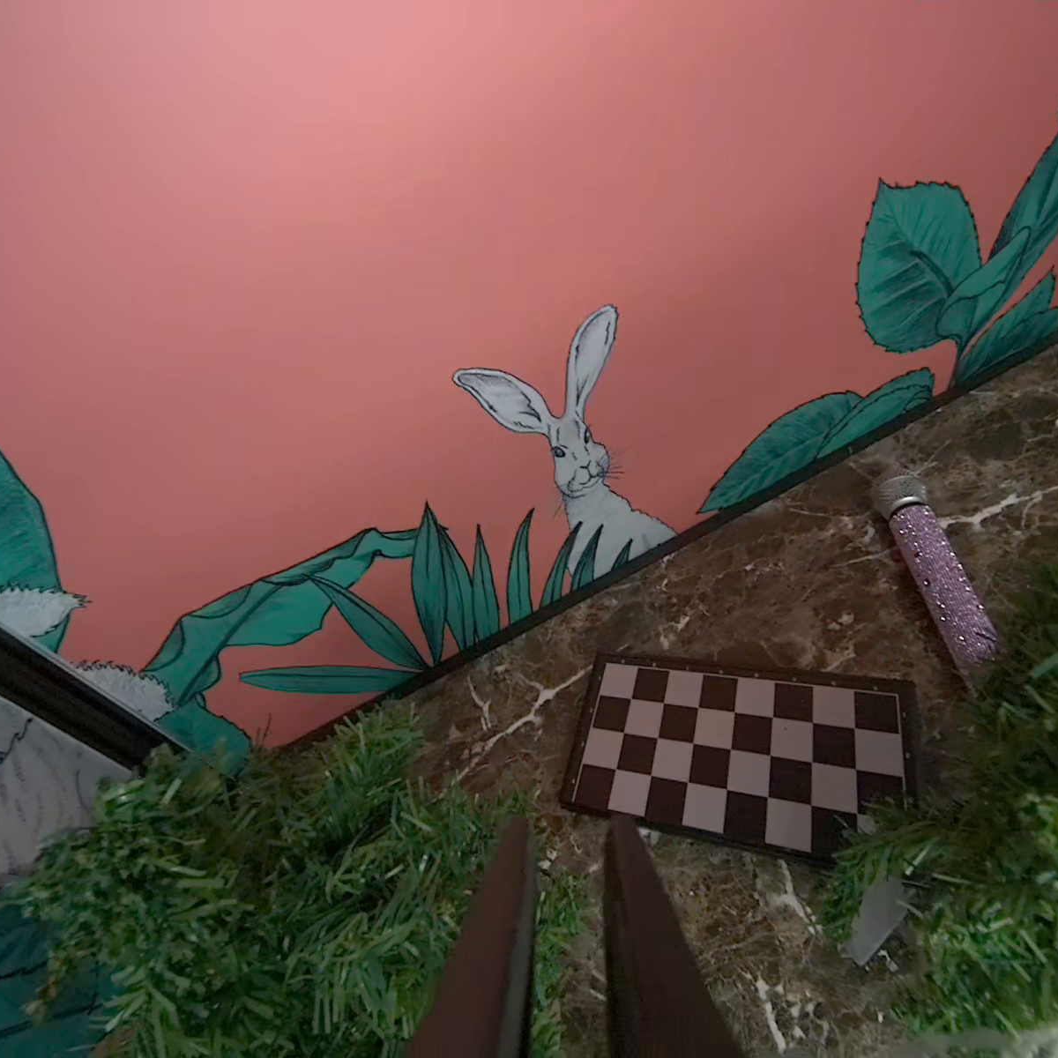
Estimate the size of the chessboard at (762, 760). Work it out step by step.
Real size ≈ 28.0 cm
Opposite edges: (574, 742), (916, 776)
Size in pixels = sqrt((916 - 574)^2 + (776 - 742)^2) = 344 px
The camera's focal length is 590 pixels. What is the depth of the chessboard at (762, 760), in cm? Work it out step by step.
Depth = focal length * real size / size in pixels = 590 * 28.0 / 344 = 48.0 cm
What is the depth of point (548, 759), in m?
0.585
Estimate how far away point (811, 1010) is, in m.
0.403
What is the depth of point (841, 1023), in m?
0.393
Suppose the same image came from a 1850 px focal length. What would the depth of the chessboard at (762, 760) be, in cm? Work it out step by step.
Depth = focal length * real size / size in pixels = 1850 * 28.0 / 344 = 150.6 cm
